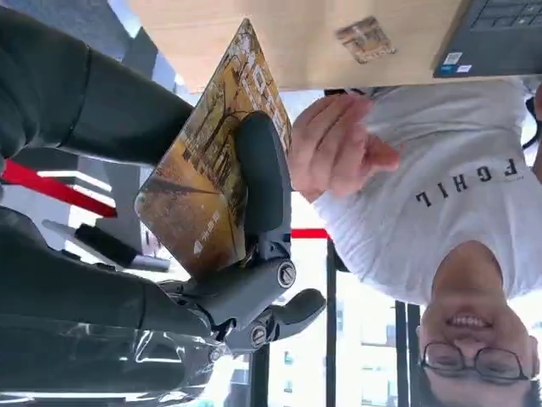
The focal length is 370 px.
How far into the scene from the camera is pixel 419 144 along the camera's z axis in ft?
2.42

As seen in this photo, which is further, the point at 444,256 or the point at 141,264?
the point at 141,264

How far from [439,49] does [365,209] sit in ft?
1.03

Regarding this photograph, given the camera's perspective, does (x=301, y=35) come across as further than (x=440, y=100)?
No

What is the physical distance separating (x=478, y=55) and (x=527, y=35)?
0.05m

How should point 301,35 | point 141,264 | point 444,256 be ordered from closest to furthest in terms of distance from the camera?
point 301,35, point 444,256, point 141,264

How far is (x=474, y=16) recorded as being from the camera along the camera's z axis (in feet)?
1.33

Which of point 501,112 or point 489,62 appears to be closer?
point 489,62

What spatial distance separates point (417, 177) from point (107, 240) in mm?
885

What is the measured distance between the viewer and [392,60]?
1.705 ft

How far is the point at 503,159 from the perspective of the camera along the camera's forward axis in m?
0.71

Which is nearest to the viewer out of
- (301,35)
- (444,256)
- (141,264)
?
(301,35)

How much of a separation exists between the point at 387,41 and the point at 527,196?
433mm

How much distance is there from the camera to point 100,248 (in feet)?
3.45

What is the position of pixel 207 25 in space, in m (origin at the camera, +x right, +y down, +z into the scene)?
(-0.080, -0.224, 0.459)

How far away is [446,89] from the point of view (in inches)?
29.02

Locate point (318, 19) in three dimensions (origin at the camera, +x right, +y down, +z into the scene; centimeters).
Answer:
(5.6, -21.9, 43.9)

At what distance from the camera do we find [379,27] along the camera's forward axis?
1.475ft

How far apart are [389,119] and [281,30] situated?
39.3cm

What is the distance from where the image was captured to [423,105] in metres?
0.75

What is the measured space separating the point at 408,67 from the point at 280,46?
0.629ft

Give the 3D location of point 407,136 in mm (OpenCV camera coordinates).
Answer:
(278, -135, 755)

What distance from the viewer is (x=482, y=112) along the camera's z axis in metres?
0.73
